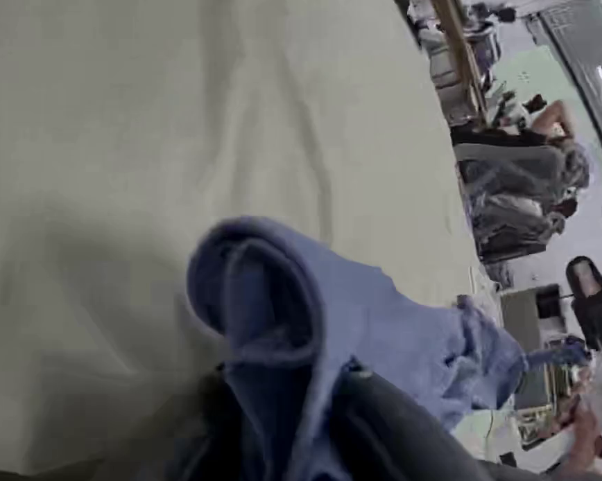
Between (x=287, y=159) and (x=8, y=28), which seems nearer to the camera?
(x=8, y=28)

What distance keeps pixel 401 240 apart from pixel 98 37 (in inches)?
14.86

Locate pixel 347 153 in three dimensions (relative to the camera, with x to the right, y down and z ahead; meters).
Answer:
(0.041, -0.075, 0.338)

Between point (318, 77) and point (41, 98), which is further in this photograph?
point (318, 77)

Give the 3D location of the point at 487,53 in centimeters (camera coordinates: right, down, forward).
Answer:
(108.7, -103.2, 192.5)

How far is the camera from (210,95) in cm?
18.4

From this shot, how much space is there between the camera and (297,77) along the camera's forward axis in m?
0.279

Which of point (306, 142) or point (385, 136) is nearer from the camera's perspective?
point (306, 142)

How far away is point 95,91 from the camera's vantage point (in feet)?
0.405

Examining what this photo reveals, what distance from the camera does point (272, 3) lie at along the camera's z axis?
264mm

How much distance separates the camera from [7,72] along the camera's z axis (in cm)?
9.2

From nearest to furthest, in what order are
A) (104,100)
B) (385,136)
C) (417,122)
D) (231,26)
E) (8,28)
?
(8,28), (104,100), (231,26), (385,136), (417,122)

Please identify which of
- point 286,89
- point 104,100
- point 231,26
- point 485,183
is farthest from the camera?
point 485,183

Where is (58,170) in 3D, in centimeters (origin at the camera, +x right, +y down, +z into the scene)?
(-7.8, -2.0, 11.0)

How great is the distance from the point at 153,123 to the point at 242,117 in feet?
0.218

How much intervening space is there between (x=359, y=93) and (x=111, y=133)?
34.3 centimetres

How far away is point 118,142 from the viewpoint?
132 mm

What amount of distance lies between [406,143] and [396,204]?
0.174 m

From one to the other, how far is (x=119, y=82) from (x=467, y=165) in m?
1.859

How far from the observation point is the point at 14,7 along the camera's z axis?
0.298ft

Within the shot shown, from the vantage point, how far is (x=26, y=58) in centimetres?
9.7

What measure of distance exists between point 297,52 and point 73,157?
0.227 meters

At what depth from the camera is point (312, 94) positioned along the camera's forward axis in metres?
0.299
